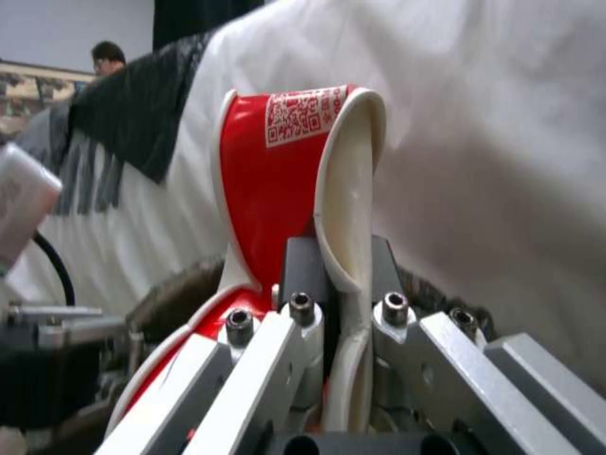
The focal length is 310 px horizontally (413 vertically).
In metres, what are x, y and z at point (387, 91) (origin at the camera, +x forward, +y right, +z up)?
(0.214, 0.059, 0.071)

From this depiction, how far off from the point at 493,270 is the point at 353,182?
0.12 m

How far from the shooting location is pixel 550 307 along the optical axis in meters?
0.17

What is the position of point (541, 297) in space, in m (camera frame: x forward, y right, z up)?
(0.170, 0.133, -0.029)

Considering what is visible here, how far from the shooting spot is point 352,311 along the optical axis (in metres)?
0.10

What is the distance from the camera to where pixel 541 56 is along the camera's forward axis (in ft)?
0.55

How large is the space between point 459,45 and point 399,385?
16.2cm

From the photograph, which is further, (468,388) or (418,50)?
(418,50)

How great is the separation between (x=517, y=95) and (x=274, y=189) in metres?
0.14

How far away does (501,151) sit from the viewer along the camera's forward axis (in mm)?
174

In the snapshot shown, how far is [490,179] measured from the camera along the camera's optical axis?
17.7 cm

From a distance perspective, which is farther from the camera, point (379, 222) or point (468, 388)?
point (379, 222)

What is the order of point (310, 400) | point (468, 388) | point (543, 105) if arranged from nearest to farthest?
point (468, 388) < point (310, 400) < point (543, 105)

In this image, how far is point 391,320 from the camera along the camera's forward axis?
9.7cm

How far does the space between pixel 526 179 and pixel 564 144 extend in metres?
0.02

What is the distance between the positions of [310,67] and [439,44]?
9.8cm

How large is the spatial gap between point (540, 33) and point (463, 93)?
0.04 m

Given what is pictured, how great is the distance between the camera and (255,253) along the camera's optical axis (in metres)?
0.14

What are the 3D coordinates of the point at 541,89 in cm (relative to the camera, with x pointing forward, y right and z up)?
(16.8, 13.1, 5.7)

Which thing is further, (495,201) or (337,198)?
(495,201)

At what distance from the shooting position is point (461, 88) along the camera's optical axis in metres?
0.18

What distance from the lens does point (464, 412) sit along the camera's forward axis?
6.7 cm

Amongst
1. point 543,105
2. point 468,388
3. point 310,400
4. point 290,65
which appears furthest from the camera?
point 290,65
